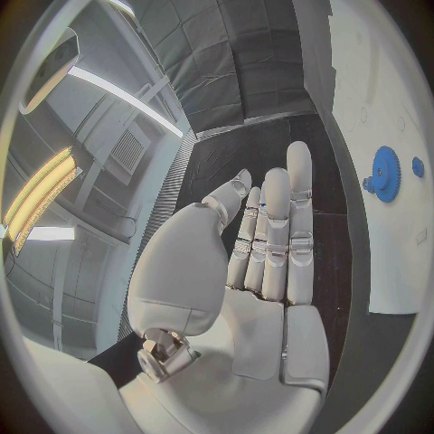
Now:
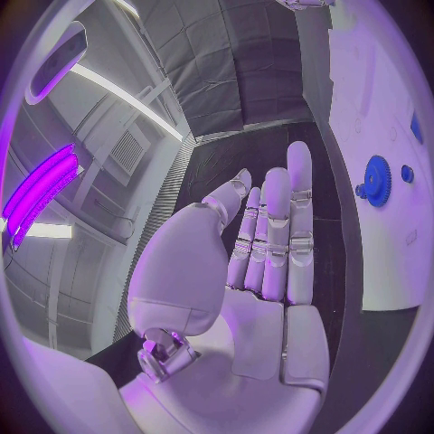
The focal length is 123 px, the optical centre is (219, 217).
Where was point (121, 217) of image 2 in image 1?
[123, 216]
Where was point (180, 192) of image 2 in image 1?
[181, 189]
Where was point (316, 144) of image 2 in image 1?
[319, 136]
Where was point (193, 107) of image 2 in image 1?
[192, 102]
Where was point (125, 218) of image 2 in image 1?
[127, 217]
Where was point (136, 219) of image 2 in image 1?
[138, 217]
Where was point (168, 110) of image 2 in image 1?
[168, 107]
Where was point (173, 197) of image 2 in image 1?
[174, 195]
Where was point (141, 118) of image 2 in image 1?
[141, 117]
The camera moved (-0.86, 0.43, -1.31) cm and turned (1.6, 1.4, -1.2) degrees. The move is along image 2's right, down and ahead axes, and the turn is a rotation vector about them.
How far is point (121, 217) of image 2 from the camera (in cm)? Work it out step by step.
In image 1: (123, 216)
Lens distortion: too large to triangulate
Depth ≈ 142.2 cm
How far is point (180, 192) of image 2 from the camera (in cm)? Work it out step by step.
In image 1: (181, 189)
Lens distortion: too large to triangulate
Depth ≈ 120.4 cm
